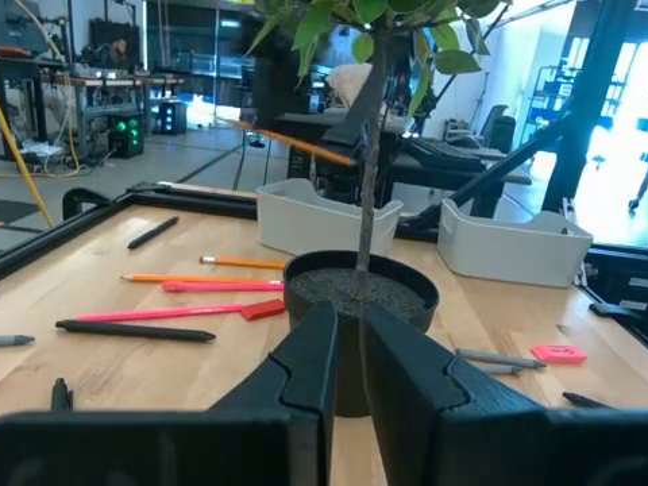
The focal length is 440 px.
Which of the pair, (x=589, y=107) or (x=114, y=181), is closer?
(x=589, y=107)

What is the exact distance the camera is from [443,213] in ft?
2.315

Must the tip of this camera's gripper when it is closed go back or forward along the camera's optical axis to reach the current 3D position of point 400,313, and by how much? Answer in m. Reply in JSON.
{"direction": "forward", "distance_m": 0.219}

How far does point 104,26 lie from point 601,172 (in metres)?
5.031

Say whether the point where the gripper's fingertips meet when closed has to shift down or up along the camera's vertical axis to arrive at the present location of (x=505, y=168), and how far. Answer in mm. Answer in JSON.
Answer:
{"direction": "up", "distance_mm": 149}

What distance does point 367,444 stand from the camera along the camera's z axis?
31.9 cm

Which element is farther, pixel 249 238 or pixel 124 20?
pixel 124 20

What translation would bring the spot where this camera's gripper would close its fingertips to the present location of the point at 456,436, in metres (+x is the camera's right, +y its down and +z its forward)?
(0.010, 0.004, -0.056)

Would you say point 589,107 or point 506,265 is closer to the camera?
point 506,265

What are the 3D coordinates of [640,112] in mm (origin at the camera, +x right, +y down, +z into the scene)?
(2844, -1171, 3989)

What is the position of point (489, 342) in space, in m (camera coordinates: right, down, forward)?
(0.179, 0.108, 0.478)

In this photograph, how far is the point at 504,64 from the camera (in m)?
3.491

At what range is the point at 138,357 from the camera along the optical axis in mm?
379

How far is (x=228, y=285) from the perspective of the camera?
0.524m

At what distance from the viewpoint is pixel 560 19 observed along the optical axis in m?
3.196

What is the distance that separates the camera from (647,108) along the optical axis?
3966 millimetres

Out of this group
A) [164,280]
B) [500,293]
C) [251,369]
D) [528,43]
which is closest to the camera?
[251,369]

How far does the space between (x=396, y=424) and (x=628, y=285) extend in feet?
2.971

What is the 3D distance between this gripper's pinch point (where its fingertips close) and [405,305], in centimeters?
24.0

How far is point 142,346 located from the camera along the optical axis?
1.294 ft

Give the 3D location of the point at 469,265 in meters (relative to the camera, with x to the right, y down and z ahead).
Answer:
(0.210, 0.032, 0.641)

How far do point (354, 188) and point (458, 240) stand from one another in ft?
0.718

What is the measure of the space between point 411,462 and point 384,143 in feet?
3.527

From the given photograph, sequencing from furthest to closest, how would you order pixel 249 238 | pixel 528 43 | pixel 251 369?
1. pixel 528 43
2. pixel 249 238
3. pixel 251 369

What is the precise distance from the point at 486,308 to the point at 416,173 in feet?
2.198

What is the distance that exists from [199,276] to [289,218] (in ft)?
0.503

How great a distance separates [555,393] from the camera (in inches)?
15.88
